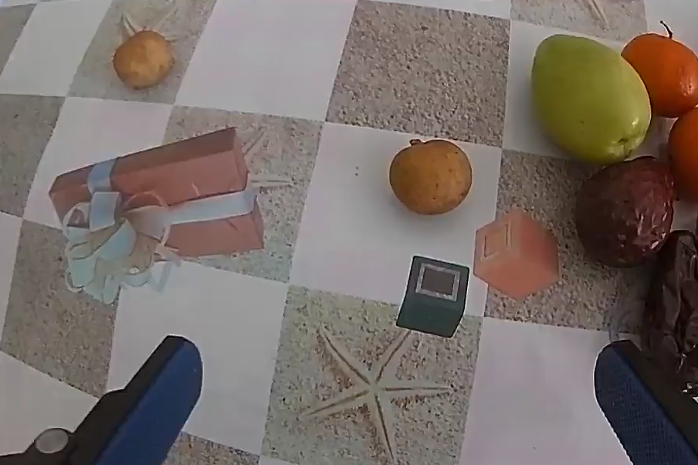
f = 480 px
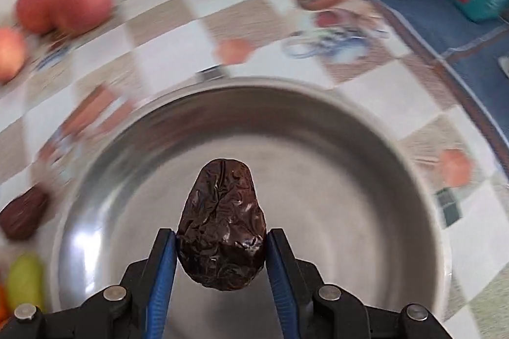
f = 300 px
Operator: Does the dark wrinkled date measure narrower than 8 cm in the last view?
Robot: yes
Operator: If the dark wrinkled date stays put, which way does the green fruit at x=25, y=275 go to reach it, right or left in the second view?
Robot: right
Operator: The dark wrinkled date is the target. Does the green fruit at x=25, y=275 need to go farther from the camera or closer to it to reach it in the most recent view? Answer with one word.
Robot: closer
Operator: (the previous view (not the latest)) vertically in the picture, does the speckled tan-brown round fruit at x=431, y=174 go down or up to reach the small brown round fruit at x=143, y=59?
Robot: up
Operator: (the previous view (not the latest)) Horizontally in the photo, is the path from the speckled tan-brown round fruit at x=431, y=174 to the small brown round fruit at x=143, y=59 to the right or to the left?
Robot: left
